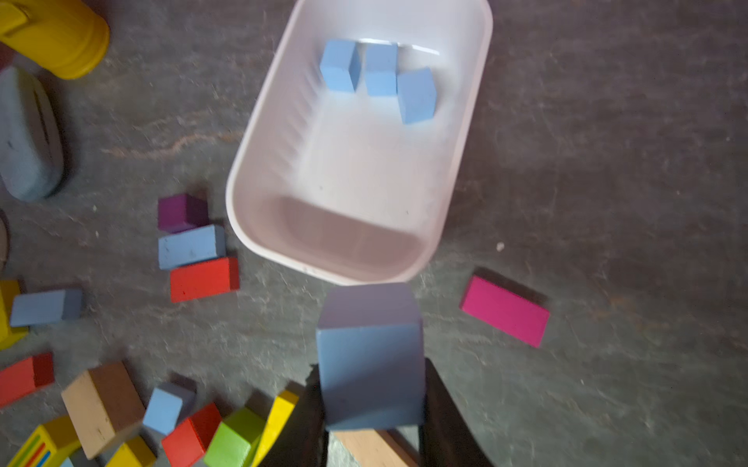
By my estimate, the blue cube near (341, 60) is 9.7 inches from the camera.
The true width of the blue block near (370, 326) is 1.1 inches.
From where the picture was taken, the purple block near (183, 209) is about 9.6 inches away.
The z-distance from the camera to the blue block near (370, 326) is 2.8 inches.
